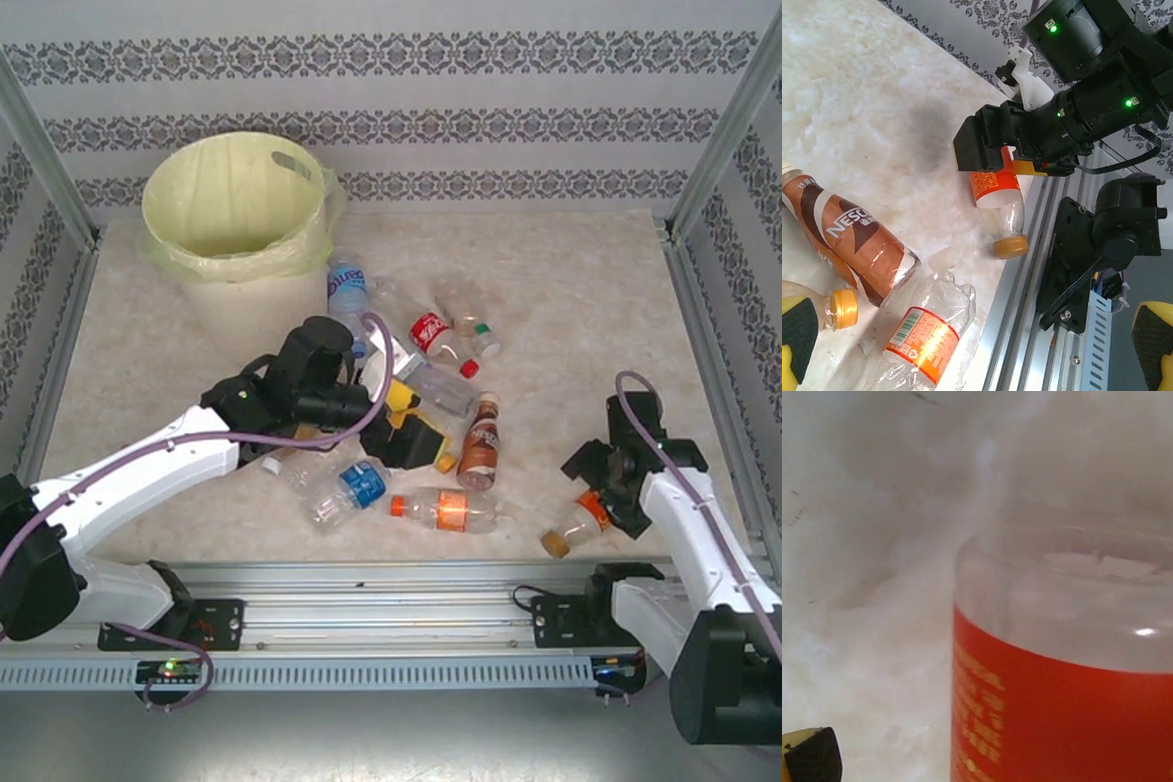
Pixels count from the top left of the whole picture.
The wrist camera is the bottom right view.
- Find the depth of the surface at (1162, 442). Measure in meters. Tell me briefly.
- In camera coordinates, the surface at (1162, 442) has a depth of 0.103 m.
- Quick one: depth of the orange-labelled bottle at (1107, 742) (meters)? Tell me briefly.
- Looking through the camera, the orange-labelled bottle at (1107, 742) is about 0.068 m away.
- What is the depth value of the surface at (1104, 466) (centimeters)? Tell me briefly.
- From the lens, the surface at (1104, 466) is about 10.8 cm away.
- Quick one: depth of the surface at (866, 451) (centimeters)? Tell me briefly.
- Along the camera's viewing axis, the surface at (866, 451) is 12.2 cm out.
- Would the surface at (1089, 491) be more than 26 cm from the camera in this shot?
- No.
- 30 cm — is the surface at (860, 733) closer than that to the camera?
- Yes.
